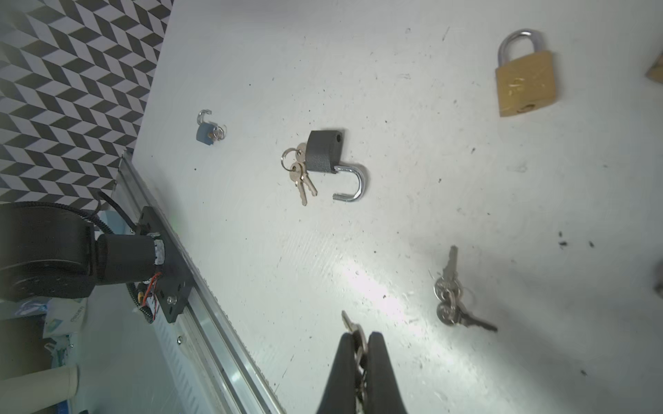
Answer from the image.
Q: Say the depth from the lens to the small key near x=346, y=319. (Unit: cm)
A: 16.1
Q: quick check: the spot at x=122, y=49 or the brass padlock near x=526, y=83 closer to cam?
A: brass padlock near x=526, y=83
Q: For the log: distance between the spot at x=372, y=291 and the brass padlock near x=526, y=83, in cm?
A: 14.2
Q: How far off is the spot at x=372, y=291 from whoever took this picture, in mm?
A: 163
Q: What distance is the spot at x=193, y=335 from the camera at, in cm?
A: 28.4
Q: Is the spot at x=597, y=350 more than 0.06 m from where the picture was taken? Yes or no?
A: yes
